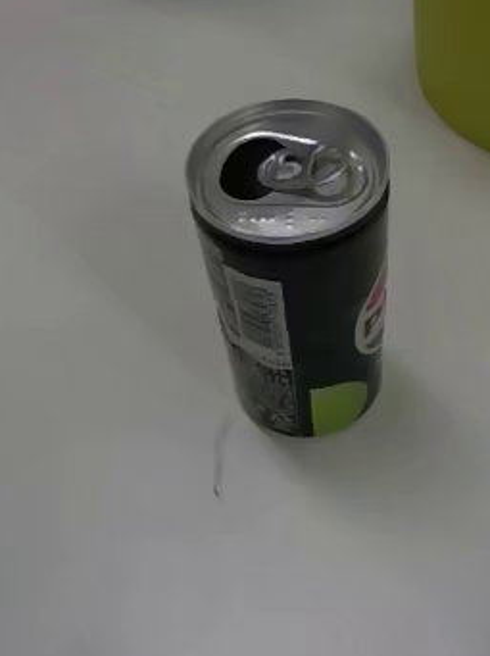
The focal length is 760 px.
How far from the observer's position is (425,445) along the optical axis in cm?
24.7

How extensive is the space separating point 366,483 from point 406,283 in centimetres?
8.3

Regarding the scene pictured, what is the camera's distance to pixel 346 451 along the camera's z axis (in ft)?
0.812

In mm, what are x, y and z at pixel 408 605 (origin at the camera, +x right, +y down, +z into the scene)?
(46, 77, 218)

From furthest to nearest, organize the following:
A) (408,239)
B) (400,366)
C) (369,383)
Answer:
(408,239), (400,366), (369,383)

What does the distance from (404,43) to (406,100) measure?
0.156 feet

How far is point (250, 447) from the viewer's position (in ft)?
0.823

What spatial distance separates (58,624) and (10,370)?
0.092 meters

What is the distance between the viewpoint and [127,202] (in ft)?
1.068

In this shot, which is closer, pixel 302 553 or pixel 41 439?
pixel 302 553

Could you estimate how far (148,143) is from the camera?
34.9 centimetres

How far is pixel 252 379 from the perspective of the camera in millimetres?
234

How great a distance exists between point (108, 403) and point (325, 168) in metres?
0.121

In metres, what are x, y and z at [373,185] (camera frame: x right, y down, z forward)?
(0.032, -0.035, 0.182)

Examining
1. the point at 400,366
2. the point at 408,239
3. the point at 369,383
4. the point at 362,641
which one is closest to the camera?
the point at 362,641

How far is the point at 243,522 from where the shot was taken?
0.773 feet

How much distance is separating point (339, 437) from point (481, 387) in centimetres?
5.2

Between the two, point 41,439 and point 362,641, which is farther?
point 41,439

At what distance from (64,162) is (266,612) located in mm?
219

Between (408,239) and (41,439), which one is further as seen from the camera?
(408,239)

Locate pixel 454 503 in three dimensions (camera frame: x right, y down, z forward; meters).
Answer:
(0.064, 0.053, 0.235)

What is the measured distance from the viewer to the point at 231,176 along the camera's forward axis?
19.0 cm

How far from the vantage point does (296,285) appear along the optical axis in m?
0.187
